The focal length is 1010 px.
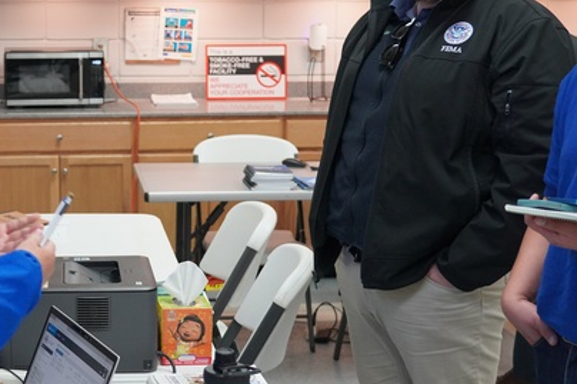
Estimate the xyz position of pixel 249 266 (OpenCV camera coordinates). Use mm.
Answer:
(-119, 219, 3012)

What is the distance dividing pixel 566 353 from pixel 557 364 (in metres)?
0.04

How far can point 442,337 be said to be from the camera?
2.53 metres

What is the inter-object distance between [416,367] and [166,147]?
318 centimetres

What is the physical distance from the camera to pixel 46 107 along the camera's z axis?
551cm

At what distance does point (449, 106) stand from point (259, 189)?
1651 millimetres

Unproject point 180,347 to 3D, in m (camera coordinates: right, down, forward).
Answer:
(-0.23, 0.33, 2.17)

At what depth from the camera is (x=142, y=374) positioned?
2121mm

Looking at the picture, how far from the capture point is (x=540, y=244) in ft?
7.22

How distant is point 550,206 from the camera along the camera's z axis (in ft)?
6.00

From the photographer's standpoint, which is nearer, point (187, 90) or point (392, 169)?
point (392, 169)

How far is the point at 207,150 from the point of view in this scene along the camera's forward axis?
478cm

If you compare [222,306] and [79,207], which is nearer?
[222,306]

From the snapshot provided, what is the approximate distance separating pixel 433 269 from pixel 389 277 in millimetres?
108

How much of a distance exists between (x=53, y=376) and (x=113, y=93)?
440 cm

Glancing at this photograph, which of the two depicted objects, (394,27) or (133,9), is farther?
(133,9)

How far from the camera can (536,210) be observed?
181 cm

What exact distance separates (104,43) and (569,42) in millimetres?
3878

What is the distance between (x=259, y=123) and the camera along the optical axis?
18.5 ft

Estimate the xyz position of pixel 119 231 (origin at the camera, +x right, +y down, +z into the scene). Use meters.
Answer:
(-0.57, 0.14, 3.36)

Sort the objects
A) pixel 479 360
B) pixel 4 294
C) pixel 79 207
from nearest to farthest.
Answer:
pixel 4 294 < pixel 479 360 < pixel 79 207

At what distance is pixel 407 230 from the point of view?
2.45m

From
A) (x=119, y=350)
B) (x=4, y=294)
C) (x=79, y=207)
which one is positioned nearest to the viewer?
(x=4, y=294)
